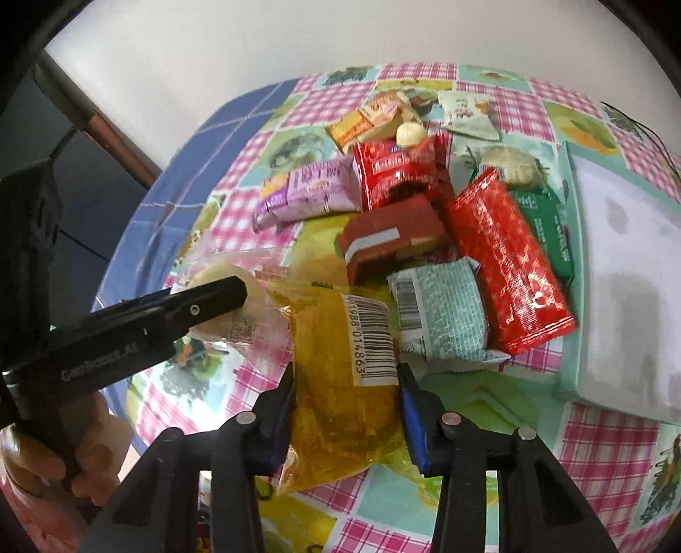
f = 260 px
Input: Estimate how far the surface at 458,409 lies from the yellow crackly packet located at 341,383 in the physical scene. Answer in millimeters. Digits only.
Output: 89
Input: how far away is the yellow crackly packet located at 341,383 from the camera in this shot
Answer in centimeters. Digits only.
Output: 10.1
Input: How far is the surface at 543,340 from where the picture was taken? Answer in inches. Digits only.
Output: 4.5
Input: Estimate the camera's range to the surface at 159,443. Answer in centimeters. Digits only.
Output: 5.6
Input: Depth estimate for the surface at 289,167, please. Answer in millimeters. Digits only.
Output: 274
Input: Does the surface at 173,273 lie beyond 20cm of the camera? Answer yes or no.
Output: Yes.
